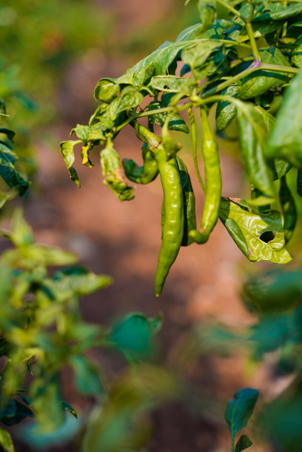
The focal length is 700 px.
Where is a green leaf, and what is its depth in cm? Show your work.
Location: (254, 149)
Edges: (242, 103), (264, 195)
Apparent span = √((264 − 242)² + (195 − 103)²) = 95 px
Physical span ≈ 5.1 cm
Distance from the camera = focal length × physical span / apparent span = 700 × 5.1 / 95 = 37.6 cm
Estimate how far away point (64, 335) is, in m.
0.39
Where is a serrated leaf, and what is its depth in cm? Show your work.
Location: (254, 232)
Edges: (220, 203), (290, 260)
Apparent span = √((290 − 220)² + (260 − 203)²) = 90 px
Physical span ≈ 5.8 cm
Distance from the camera = focal length × physical span / apparent span = 700 × 5.8 / 90 = 45.1 cm
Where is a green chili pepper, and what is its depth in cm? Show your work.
Location: (169, 216)
Edges: (158, 295), (163, 146)
Apparent span = √((163 − 158)² + (295 − 146)²) = 149 px
Physical span ≈ 9.2 cm
Distance from the camera = focal length × physical span / apparent span = 700 × 9.2 / 149 = 43.2 cm
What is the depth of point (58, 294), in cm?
40.0
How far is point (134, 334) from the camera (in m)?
0.40
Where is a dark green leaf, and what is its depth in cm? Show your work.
Location: (240, 409)
Edges: (232, 436), (251, 388)
Apparent span = √((251 − 232)² + (436 − 388)²) = 52 px
Physical span ≈ 3.6 cm
Distance from the camera = focal length × physical span / apparent span = 700 × 3.6 / 52 = 48.5 cm
